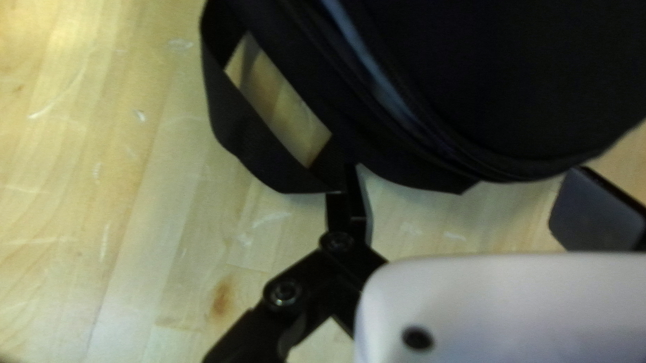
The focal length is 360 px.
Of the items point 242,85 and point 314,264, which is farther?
point 242,85

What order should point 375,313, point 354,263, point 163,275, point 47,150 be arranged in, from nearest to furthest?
point 375,313, point 354,263, point 47,150, point 163,275

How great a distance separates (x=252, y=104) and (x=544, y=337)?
0.174 meters

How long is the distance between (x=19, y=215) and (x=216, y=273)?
101 mm

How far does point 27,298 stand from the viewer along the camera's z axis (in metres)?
0.179

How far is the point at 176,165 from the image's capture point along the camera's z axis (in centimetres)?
19.3

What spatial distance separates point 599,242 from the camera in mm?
125

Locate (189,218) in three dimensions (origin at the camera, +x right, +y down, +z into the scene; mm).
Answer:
(-72, 24, 198)

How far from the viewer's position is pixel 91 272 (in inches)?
7.32

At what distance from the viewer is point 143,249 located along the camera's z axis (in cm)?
19.2

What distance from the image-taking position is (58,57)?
17.2cm

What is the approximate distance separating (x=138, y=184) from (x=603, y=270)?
7.63 inches

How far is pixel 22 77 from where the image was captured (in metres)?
0.168

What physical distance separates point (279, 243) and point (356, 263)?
0.408 feet

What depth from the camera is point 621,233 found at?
11.7cm

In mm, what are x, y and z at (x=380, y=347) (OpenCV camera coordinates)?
(11, 31, 64)

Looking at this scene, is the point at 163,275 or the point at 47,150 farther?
the point at 163,275
